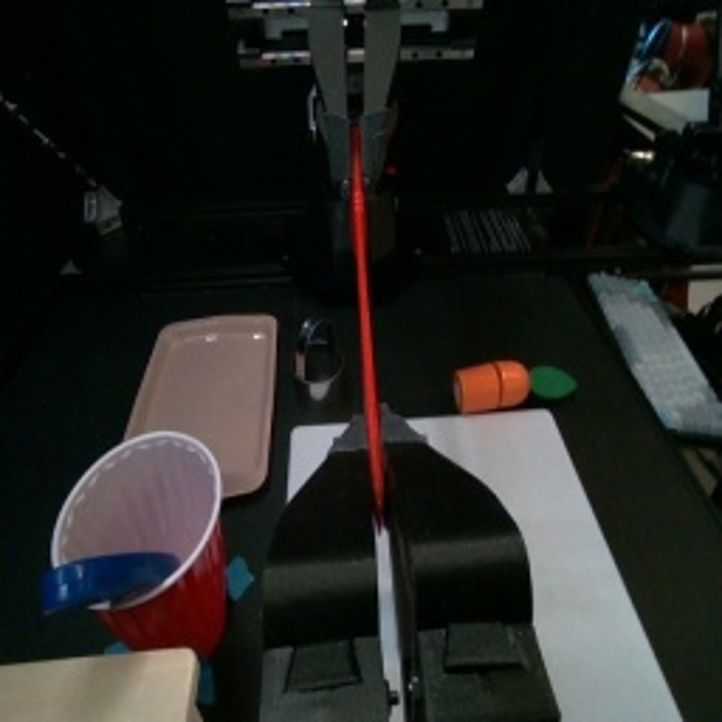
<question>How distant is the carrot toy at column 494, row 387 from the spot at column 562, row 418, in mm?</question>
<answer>Between the spot at column 562, row 418 and the carrot toy at column 494, row 387, the distance is 81mm.</answer>
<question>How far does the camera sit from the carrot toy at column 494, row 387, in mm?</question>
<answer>In camera coordinates, the carrot toy at column 494, row 387 has a depth of 467mm.</answer>
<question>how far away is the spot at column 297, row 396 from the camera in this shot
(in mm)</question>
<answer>The distance from the camera to the spot at column 297, row 396 is 498mm.</answer>
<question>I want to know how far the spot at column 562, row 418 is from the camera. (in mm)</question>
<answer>Measured from the camera, the spot at column 562, row 418 is 473mm away.</answer>
